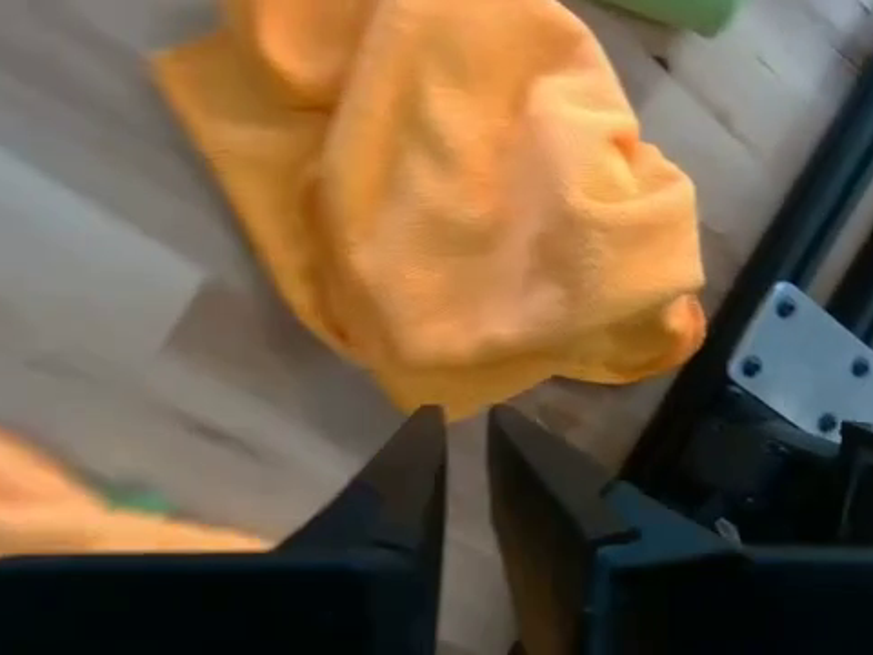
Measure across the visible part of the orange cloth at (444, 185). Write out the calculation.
Physical size ≈ 14.5 cm
Edges: (276, 284), (618, 84)
Size in the image = √((618 - 276)² + (284 - 84)²) = 396 px
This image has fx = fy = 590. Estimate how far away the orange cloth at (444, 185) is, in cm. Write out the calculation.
Distance = focal length × physical size / size in the image = 590 × 14.5 / 396 = 21.6 cm
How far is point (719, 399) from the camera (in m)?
0.256
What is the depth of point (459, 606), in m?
0.268
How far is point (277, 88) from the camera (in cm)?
20.7
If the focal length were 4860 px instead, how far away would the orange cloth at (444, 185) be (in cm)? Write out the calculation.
Distance = focal length × physical size / size in the image = 4860 × 14.5 / 396 = 178.0 cm
